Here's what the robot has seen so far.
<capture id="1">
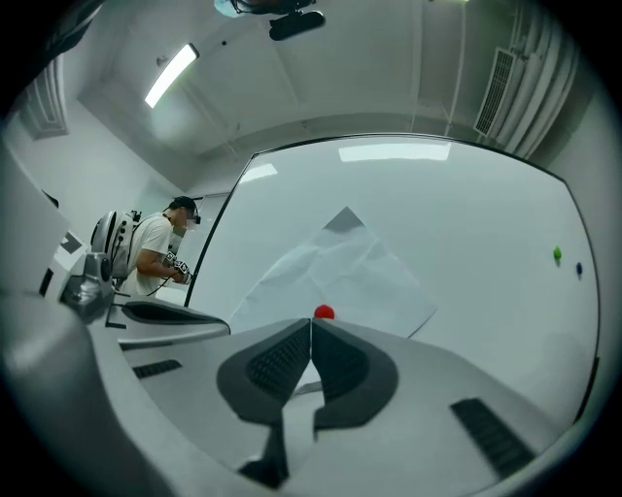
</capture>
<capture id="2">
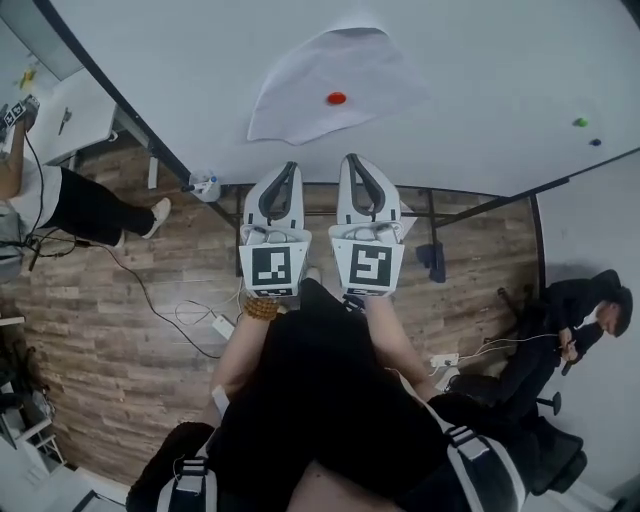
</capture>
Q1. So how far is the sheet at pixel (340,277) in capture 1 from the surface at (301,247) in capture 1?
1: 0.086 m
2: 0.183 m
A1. 1: 0.086 m

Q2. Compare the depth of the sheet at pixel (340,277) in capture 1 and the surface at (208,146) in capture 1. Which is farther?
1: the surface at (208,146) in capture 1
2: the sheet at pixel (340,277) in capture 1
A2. 1: the surface at (208,146) in capture 1

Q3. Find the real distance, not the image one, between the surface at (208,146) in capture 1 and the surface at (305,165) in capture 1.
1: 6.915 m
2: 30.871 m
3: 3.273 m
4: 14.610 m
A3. 3: 3.273 m

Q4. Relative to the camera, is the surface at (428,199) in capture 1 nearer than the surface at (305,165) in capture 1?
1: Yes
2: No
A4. 1: Yes

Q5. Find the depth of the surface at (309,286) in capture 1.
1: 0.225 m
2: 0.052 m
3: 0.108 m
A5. 1: 0.225 m

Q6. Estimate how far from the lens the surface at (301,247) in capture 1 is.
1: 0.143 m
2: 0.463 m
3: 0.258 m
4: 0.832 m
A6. 3: 0.258 m

